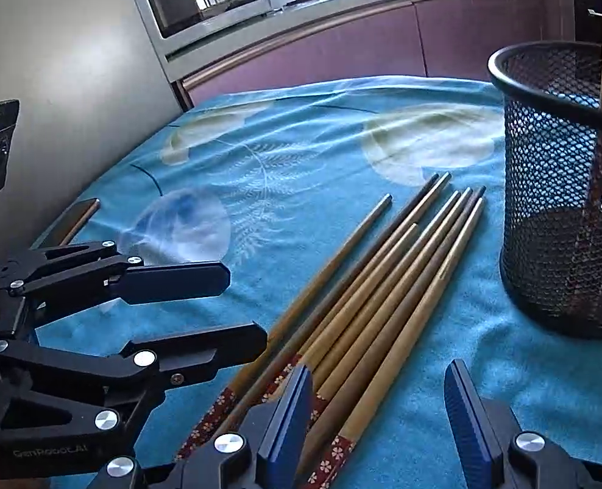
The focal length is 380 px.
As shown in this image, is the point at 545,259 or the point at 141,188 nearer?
the point at 545,259

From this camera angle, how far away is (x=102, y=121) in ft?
1.685

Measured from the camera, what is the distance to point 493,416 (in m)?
0.081

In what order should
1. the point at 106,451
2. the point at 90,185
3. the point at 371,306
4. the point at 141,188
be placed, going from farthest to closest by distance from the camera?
the point at 90,185, the point at 141,188, the point at 371,306, the point at 106,451

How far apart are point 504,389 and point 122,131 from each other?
0.612m

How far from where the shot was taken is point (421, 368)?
0.136m

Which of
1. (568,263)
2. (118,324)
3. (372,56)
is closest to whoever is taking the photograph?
(568,263)

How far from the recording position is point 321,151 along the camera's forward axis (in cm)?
30.0

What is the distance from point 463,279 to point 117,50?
0.603 m

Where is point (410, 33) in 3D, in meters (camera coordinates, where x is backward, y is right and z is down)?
(-0.965, 0.293, -0.646)

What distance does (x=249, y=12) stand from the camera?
33.01 inches

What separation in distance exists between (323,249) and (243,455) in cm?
14.8

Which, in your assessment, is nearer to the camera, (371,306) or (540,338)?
(540,338)

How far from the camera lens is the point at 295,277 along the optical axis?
0.662 feet

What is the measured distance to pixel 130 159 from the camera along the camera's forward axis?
1.624 feet

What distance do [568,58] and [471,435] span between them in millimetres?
150

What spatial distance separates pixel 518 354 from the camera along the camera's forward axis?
12.2cm

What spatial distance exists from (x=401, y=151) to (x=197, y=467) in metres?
0.246

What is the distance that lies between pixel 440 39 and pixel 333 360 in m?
1.237

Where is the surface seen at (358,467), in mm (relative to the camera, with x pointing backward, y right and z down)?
(-115, 18, 79)

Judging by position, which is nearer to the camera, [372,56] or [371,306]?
[371,306]

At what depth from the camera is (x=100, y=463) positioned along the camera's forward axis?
0.083 meters

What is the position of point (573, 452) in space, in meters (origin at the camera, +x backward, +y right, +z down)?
(-0.086, 0.088, 0.069)
